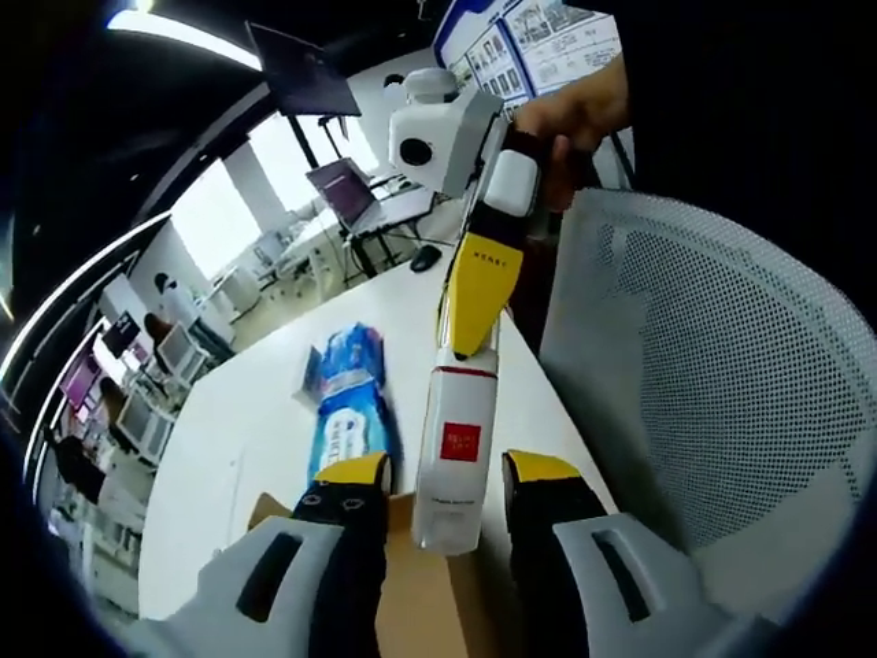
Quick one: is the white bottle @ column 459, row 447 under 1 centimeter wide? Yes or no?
No.
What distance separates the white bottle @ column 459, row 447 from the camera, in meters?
0.104
